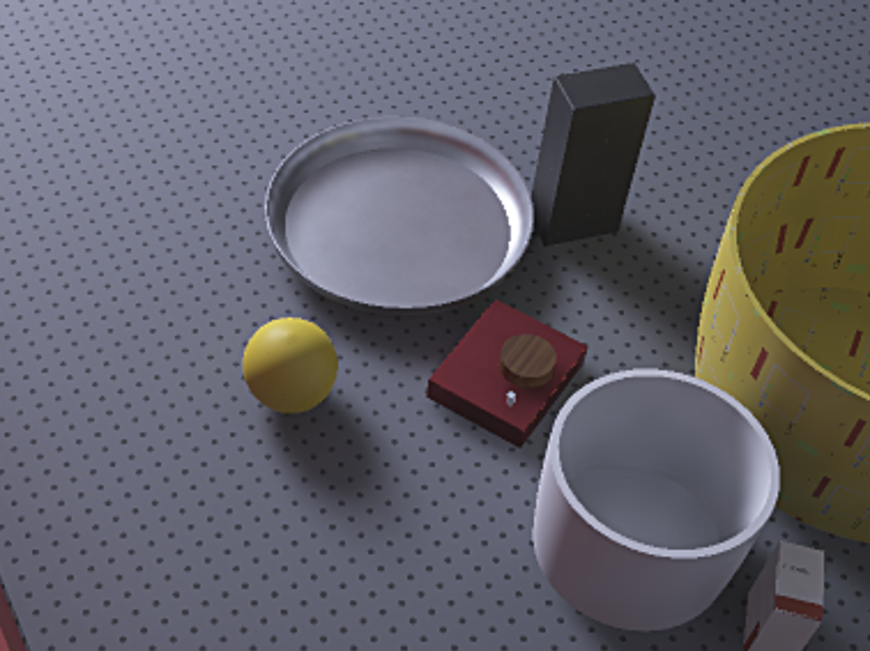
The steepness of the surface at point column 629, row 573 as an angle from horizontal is 89 deg.
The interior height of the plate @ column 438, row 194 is 2 cm.
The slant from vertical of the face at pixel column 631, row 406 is 1 deg.
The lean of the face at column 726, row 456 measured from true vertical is 1 deg.
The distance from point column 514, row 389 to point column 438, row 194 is 18 cm.
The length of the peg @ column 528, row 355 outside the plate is 1 cm.
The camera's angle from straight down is 40 deg.
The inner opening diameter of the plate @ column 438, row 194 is 18 cm.
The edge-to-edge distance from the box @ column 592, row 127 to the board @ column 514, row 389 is 7 cm.
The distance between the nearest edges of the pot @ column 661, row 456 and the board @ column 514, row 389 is 3 cm.
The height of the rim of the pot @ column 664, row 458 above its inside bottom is 8 cm.
